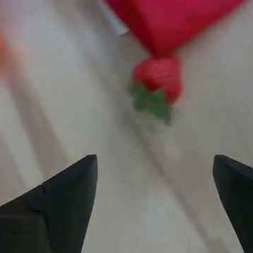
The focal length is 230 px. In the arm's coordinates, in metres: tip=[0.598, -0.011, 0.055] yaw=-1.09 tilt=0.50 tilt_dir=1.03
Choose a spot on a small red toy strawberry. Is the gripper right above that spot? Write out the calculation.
Small red toy strawberry: pixel (158, 84)
Going straight down, the gripper lands at: (175, 158)
Offset right in the picture ≈ -0.006 m
Offset up in the picture ≈ 0.046 m
Picture right, in the arm's axes = (cos(yaw), sin(yaw)) = (cos(-1.09), sin(-1.09)) = (0.462, -0.887)
Picture up, in the arm's axes = (-sin(yaw), cos(yaw)) = (0.887, 0.462)
Move = offset right × picture right + offset up × picture up = -0.006 × (0.462, -0.887) + 0.046 × (0.887, 0.462) = (0.038, 0.027) m
New position = tip + move = (0.598, -0.011) + (0.038, 0.027) = (0.636, 0.016) m
Length of the move = √(0.038² + 0.027²) = 0.047 m
Lined up (within 0.02 m)? 0.047 ≥ 0.02, so no
